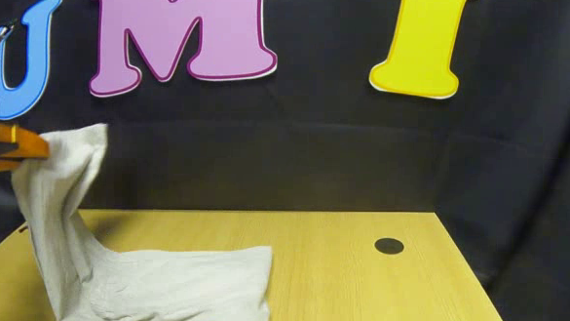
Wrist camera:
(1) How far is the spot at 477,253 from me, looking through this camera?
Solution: 61.0 centimeters.
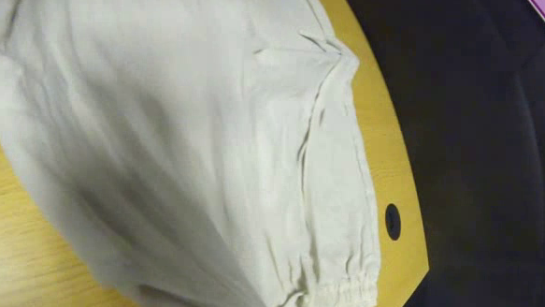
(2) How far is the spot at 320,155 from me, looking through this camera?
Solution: 27.0 centimeters.
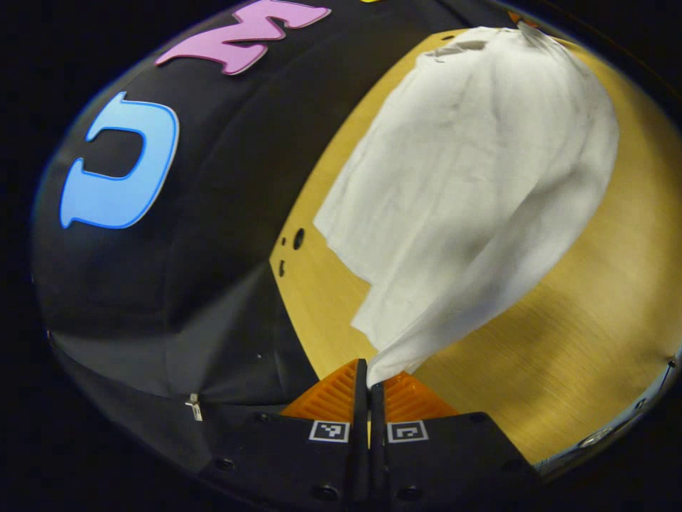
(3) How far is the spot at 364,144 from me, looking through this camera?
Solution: 40.3 centimeters.
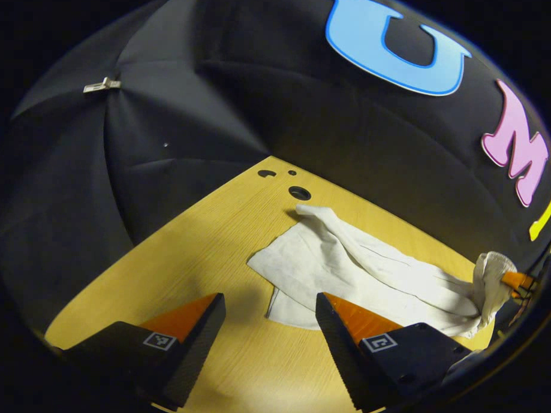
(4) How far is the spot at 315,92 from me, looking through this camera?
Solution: 34.3 centimeters.
